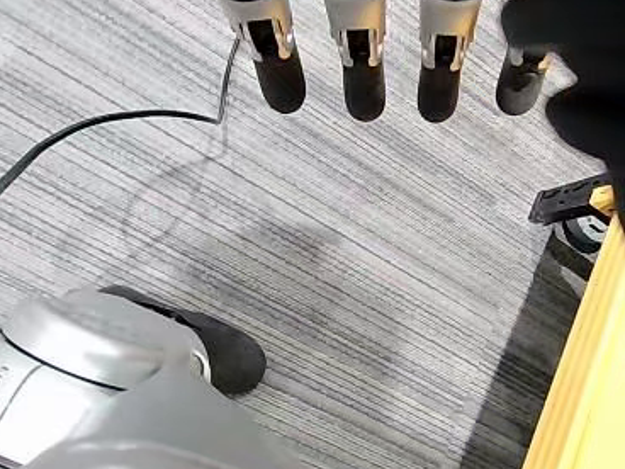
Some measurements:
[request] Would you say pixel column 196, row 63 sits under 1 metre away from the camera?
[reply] Yes
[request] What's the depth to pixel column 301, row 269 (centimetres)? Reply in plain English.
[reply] Seen from the camera, pixel column 301, row 269 lies at a depth of 61 centimetres.
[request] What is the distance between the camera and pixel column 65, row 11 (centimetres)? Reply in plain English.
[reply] Pixel column 65, row 11 lies at roughly 57 centimetres from the camera.
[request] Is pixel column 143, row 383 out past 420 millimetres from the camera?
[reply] No
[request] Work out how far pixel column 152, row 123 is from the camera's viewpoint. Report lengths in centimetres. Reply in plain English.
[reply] The distance between the lens and pixel column 152, row 123 is 58 centimetres.
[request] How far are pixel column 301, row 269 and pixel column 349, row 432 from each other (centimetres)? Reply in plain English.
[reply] Going straight from pixel column 301, row 269 to pixel column 349, row 432 covers 19 centimetres.
